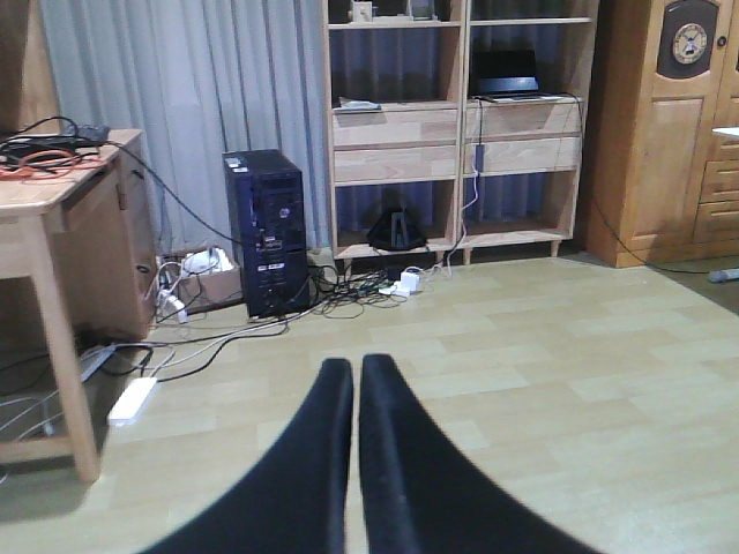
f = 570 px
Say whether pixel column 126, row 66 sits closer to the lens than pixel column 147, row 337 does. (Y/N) N
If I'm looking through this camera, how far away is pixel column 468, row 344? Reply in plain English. The depth of pixel column 468, row 344 is 2.05 metres.
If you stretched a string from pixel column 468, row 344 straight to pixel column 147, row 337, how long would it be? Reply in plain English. In the real scene, pixel column 468, row 344 and pixel column 147, row 337 are separated by 1.19 metres, point to point.
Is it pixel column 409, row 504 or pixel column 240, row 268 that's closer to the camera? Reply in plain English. Of pixel column 409, row 504 and pixel column 240, row 268, the camera is closer to pixel column 409, row 504.
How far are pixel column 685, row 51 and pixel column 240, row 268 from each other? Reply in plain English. Taking depth into account, pixel column 685, row 51 and pixel column 240, row 268 are 2.04 metres apart.
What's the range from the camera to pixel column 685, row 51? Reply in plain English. In camera coordinates, pixel column 685, row 51 has a depth of 2.39 metres.
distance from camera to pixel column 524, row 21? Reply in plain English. From the look of it, pixel column 524, row 21 is 2.49 metres from the camera.
